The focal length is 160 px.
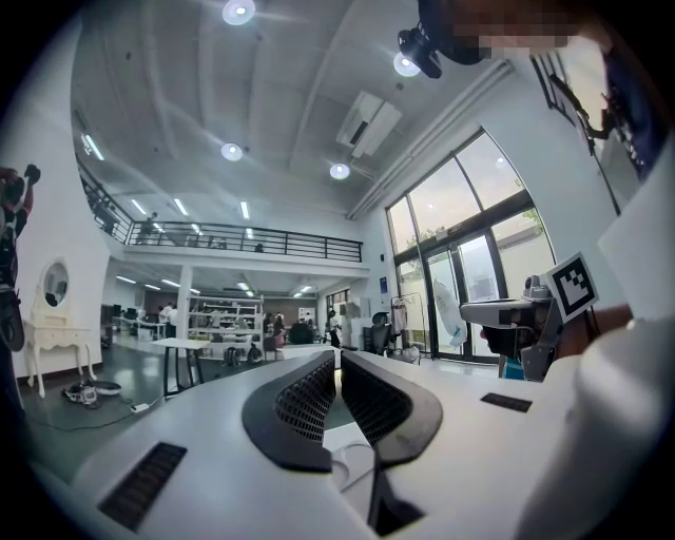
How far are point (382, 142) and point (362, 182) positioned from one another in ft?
5.451

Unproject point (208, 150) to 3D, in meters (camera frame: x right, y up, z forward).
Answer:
(-4.066, 3.863, 3.484)

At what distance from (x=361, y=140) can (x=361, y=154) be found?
0.434 metres

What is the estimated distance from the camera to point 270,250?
444.1 cm

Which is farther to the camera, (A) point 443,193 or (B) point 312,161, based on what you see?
(B) point 312,161

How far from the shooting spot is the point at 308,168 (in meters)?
4.664

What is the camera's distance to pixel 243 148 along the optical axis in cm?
372.7

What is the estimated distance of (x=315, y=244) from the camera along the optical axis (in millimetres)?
4896

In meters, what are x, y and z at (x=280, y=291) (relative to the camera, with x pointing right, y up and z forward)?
(-2.542, -0.920, 6.942)

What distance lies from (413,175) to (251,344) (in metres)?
6.044

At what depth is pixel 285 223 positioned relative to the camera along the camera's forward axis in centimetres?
480.1

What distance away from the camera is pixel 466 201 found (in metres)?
2.573

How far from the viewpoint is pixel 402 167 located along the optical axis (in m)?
3.468

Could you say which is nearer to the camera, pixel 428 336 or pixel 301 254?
pixel 428 336

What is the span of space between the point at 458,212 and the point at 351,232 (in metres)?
3.337

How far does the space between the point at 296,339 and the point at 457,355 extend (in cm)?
332.1

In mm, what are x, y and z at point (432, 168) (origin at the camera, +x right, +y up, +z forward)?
(2453, 2622, 3248)

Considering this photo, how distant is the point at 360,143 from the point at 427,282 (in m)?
3.700

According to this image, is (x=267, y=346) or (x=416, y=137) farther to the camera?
(x=267, y=346)

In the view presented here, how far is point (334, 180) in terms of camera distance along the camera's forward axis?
5.156 meters

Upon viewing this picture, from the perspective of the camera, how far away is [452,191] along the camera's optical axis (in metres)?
2.839
